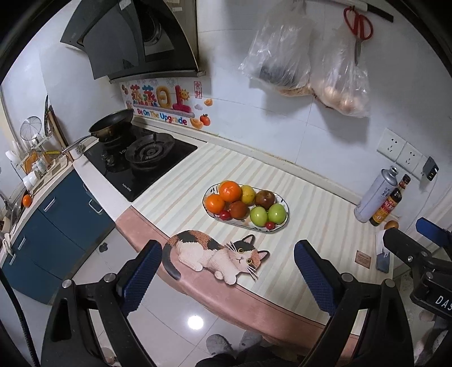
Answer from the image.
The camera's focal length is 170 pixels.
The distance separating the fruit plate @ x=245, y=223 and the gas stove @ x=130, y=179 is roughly 52 cm.
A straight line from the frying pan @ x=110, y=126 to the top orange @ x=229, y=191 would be 77 cm long.
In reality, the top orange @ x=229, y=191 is 7 cm wide.
